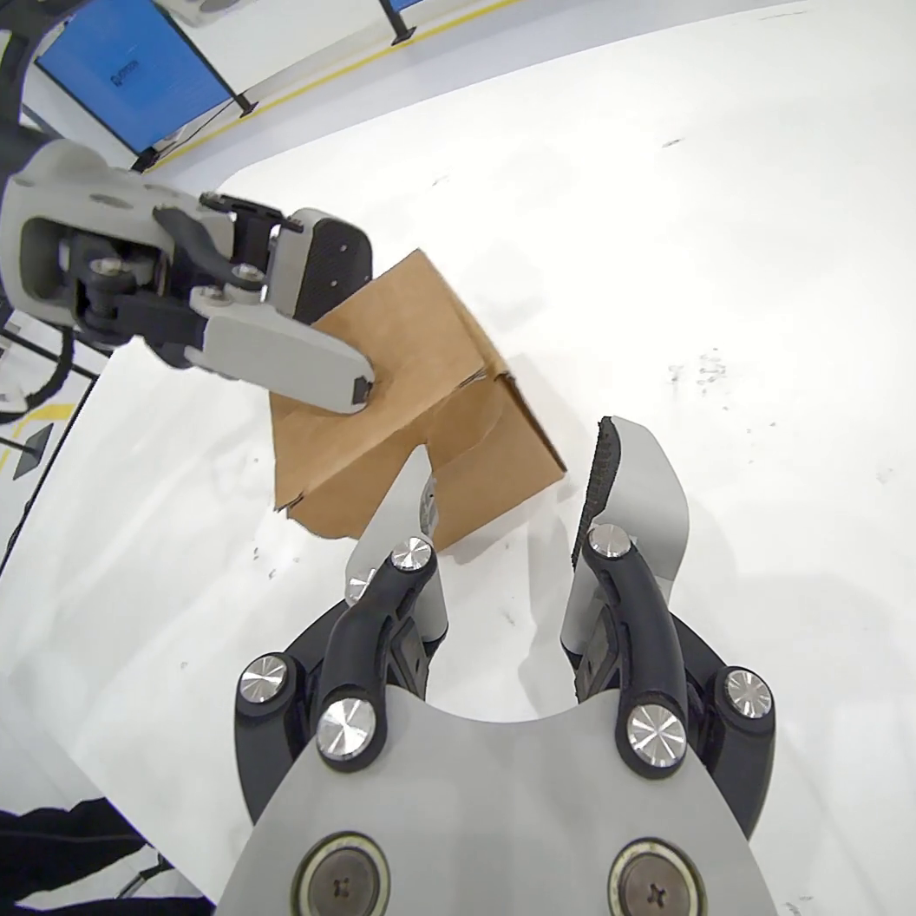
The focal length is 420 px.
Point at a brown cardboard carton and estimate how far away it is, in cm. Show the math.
Position in the image: (444, 389)
Edge pixels: (278, 508), (499, 356)
Apparent size = √((499 - 278)² + (508 - 356)²) = 268 px
True size ≈ 8.5 cm
Depth = focal length × true size / apparent size = 420 × 8.5 / 268 = 13.3 cm
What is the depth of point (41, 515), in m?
0.358
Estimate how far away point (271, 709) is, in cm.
6.5
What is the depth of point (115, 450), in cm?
34.5
